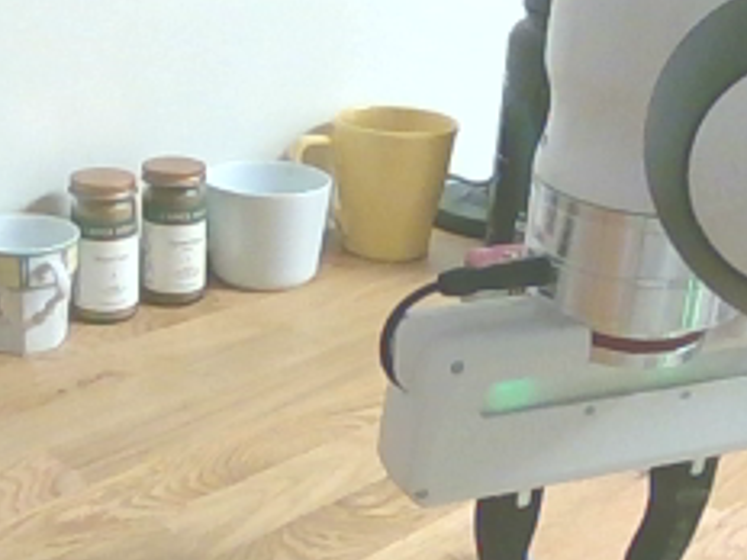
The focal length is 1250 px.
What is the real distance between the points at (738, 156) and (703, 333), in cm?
18.5
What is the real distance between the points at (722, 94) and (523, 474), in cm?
21.6
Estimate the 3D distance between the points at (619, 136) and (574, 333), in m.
0.081
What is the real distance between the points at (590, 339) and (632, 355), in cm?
1.7
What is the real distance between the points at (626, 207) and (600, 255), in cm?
2.0
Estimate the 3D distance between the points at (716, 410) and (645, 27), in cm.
18.0
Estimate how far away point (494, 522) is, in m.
0.532
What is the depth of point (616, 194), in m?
0.447
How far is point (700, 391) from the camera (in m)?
0.518
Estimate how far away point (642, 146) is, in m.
0.438
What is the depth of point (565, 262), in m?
0.469
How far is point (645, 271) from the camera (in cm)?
45.5
